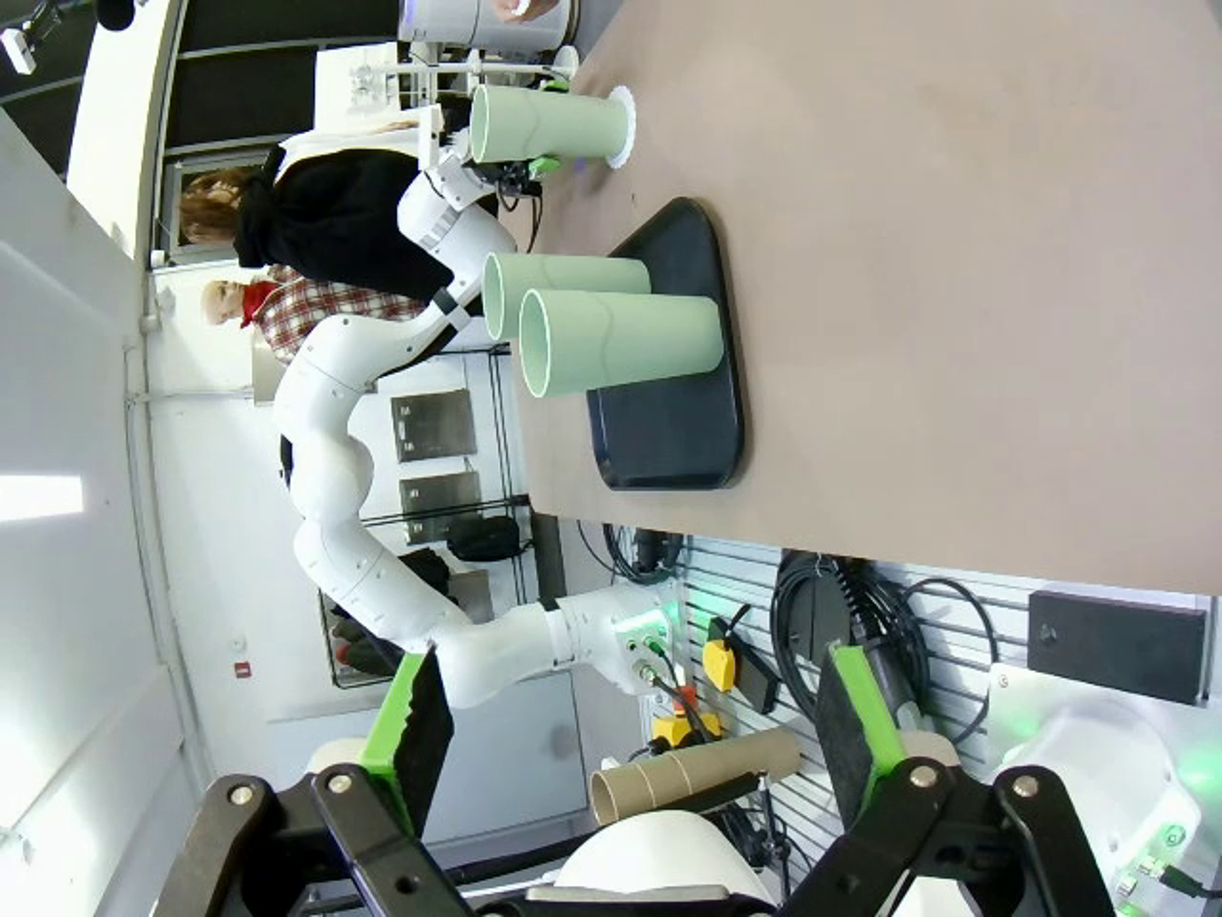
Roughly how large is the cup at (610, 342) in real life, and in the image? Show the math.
Physical size ≈ 17.1 cm
Edges: (520, 342), (722, 342)
Size in pixels = 722 - 520 = 202 px
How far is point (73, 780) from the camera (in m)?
2.005
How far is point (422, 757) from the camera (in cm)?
12.1
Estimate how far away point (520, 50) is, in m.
2.968
